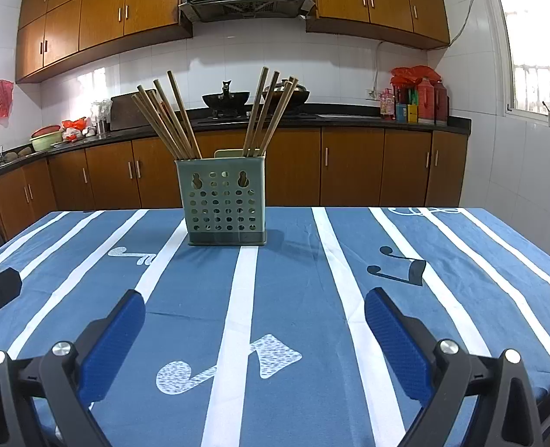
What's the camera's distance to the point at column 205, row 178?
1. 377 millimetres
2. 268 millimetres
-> 1
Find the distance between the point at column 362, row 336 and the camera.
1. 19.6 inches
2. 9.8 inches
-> 2
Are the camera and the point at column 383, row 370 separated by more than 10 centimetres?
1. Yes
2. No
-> 1
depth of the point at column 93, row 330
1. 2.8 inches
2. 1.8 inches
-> 1
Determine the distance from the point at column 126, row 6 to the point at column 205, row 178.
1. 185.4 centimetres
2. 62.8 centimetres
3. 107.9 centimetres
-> 1
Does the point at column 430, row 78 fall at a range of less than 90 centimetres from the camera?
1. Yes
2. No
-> 2
